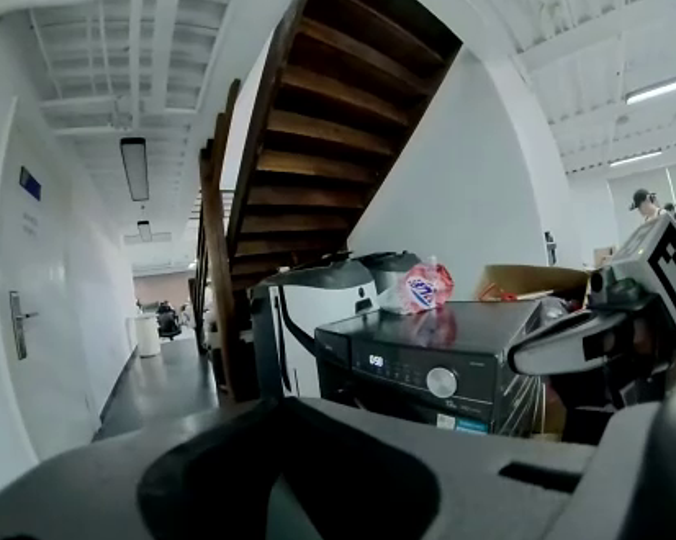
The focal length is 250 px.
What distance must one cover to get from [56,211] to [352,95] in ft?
7.287

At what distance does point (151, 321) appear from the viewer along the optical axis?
3.571 m

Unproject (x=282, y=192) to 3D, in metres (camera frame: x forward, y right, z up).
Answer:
(1.812, -0.407, 0.601)

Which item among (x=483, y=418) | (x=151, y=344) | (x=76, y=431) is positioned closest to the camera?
(x=483, y=418)

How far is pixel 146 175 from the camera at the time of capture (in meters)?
1.822

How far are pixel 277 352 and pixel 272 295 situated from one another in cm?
30.9

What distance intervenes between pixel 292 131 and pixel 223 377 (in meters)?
2.181

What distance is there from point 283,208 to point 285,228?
16.9cm

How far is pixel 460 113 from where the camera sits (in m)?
1.633

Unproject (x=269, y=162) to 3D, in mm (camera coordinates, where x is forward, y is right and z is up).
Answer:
(1505, -425, 712)

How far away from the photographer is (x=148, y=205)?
293.7 cm

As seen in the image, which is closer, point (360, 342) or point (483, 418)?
point (483, 418)

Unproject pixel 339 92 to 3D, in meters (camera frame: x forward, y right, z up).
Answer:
(1.374, 0.060, 1.096)

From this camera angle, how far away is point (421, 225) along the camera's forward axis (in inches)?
79.98

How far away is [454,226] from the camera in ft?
6.060

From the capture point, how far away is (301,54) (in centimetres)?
110.9

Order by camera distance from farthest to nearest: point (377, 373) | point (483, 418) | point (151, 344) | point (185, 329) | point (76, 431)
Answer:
point (185, 329)
point (151, 344)
point (76, 431)
point (377, 373)
point (483, 418)

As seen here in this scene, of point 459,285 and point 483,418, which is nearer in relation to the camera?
point 483,418

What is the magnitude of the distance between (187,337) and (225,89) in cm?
501.0

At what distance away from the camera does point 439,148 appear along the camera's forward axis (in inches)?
70.80

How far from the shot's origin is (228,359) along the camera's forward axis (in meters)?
1.870

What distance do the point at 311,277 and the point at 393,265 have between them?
73.0cm

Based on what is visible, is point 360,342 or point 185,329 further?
point 185,329
